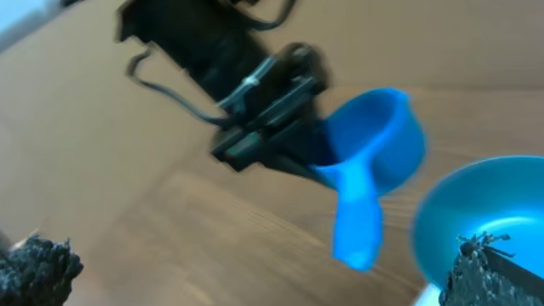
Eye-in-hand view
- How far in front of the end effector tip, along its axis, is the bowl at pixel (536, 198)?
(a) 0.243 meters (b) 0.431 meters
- a
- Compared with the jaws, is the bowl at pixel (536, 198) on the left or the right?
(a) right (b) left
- a
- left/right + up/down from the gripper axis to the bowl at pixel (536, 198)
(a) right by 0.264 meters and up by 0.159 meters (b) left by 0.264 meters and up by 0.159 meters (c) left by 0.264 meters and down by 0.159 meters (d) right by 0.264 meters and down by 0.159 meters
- d
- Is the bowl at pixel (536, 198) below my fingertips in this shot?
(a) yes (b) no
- b
